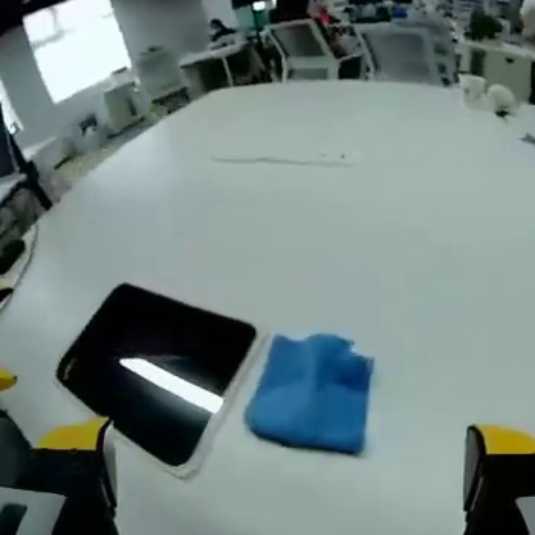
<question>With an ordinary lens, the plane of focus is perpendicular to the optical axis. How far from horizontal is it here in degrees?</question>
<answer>46 deg</answer>
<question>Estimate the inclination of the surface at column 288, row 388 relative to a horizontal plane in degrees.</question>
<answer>20 deg</answer>
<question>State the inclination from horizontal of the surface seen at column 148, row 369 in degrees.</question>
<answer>0 deg</answer>
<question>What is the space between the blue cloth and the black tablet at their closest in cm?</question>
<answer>3 cm</answer>
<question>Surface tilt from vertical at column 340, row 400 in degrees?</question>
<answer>70 deg</answer>
